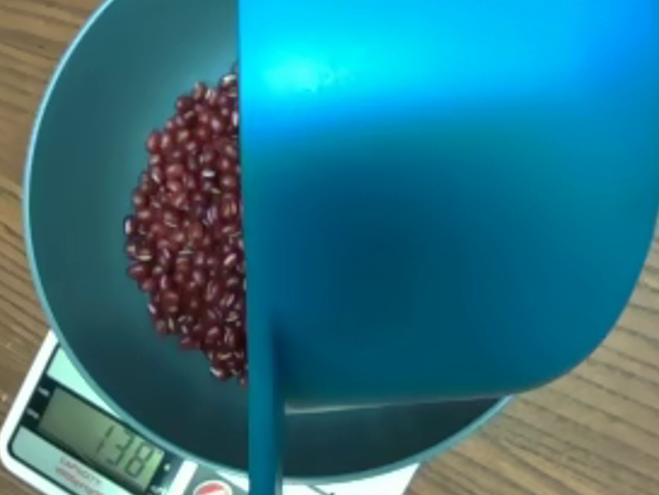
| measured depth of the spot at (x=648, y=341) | 31.2 centimetres |
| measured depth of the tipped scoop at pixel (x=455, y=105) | 8.5 centimetres |
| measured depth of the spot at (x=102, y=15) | 23.2 centimetres |
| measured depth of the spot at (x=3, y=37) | 34.2 centimetres |
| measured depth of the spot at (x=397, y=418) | 23.6 centimetres |
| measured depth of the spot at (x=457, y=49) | 8.5 centimetres |
